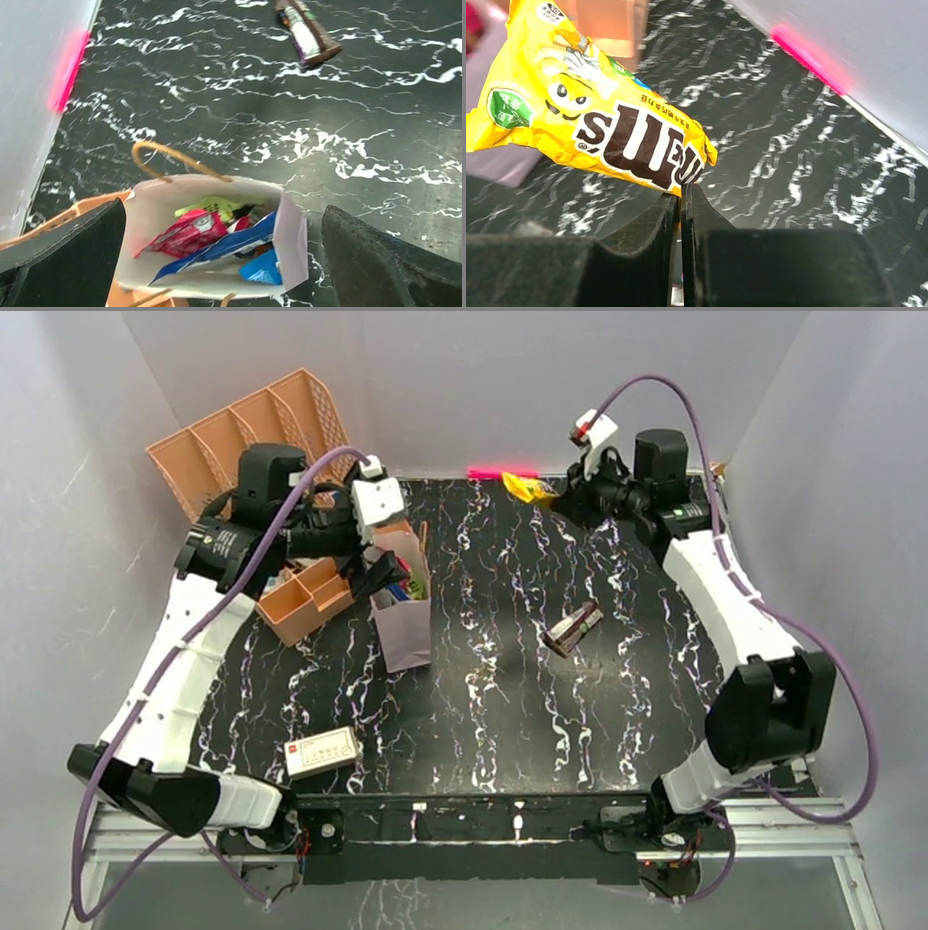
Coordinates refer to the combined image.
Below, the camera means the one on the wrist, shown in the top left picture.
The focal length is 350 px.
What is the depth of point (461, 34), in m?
0.451
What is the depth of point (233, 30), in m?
0.557
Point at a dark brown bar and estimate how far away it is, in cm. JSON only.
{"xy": [304, 29], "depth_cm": 49.0}
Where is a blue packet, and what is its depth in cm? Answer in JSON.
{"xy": [232, 246], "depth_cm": 31.0}
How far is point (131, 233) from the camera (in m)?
0.327
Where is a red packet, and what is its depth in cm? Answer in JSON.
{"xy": [180, 233], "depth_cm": 33.8}
